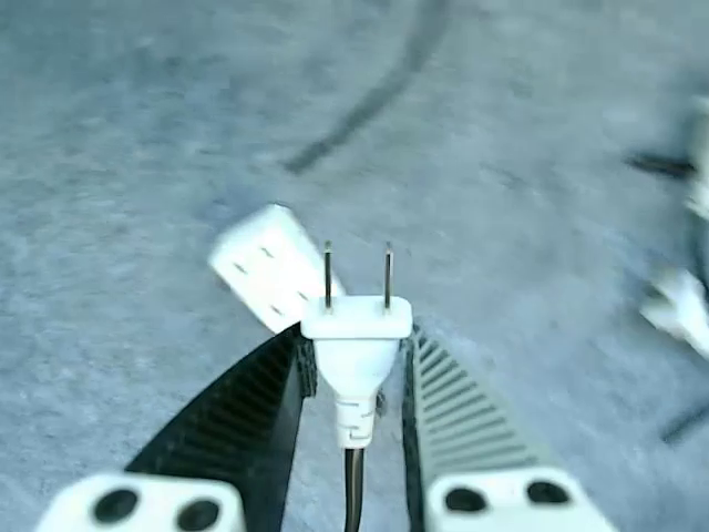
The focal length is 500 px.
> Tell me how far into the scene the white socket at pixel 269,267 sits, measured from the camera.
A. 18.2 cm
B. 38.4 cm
A
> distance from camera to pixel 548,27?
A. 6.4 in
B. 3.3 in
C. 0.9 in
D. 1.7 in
A
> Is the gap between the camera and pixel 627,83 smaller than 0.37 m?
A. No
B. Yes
B
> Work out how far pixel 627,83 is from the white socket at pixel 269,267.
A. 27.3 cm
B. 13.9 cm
B
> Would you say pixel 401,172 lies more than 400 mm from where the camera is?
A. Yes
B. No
B
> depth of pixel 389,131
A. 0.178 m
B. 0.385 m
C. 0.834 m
A
